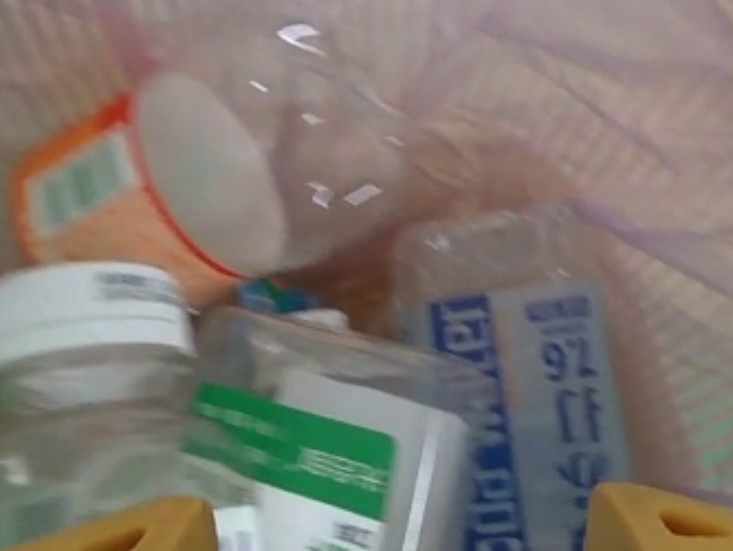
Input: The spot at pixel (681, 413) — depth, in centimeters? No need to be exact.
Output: 21 centimeters
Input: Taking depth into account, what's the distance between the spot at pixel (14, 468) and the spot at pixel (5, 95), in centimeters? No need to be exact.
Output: 10 centimeters
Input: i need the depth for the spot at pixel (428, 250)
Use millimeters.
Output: 223 millimeters
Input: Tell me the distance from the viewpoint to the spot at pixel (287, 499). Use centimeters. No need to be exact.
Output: 18 centimeters
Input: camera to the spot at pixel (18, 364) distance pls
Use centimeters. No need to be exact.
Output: 16 centimeters
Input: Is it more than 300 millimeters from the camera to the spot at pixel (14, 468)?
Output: no
